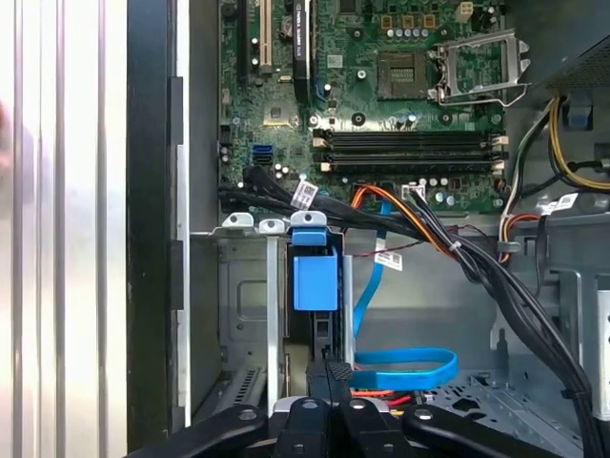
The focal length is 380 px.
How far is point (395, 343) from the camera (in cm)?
34.0
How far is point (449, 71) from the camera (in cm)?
32.0
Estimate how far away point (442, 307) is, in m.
0.339
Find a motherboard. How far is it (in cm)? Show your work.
Pixel: (334, 91)
Edge pixels: (220, 106), (502, 106)
Size in the image = 502 - 220 = 282 px
Actual size ≈ 24.3 cm
Depth = focal length * actual size / size in the image = 380 * 24.3 / 282 = 32.7 cm
